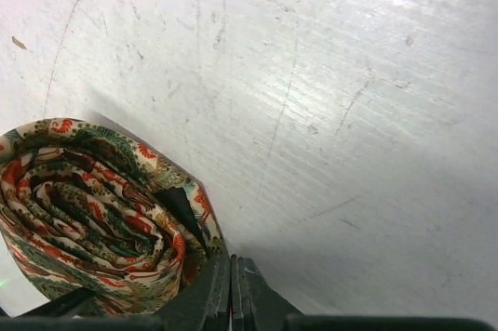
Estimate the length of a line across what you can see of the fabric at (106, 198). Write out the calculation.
Physical size: about 7.8 cm
Endpoints: (26, 276), (155, 152)
Size in pixels = sqrt((155 - 26)^2 + (276 - 152)^2) = 179 px
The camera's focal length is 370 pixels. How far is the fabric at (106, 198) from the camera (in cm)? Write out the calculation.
Depth = focal length * physical size / size in pixels = 370 * 7.8 / 179 = 16.1 cm
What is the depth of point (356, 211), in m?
0.12
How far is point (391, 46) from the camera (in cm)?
9.3
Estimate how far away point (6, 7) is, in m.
0.18
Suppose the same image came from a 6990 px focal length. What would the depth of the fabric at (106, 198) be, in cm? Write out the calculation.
Depth = focal length * physical size / size in pixels = 6990 * 7.8 / 179 = 304.6 cm
